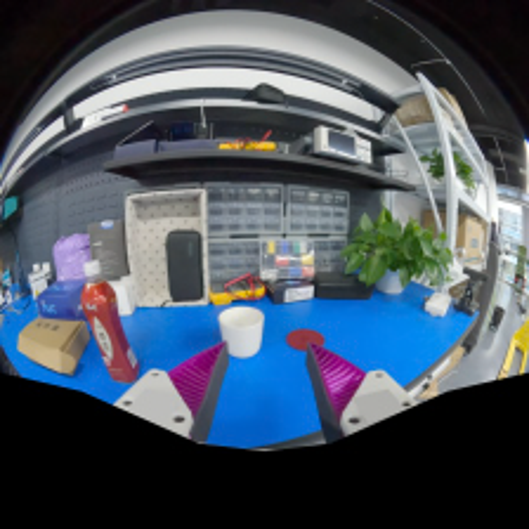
A curtain drawn sideways across the camera's view hides the red bottle at x=98, y=298 sooner than the white cup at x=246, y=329. Was it drawn from the left or right?
=> left
A point one quarter of the way from the red bottle at x=98, y=298 toward the red disc lies on which side of the red bottle at x=98, y=298, left or right?
=> right
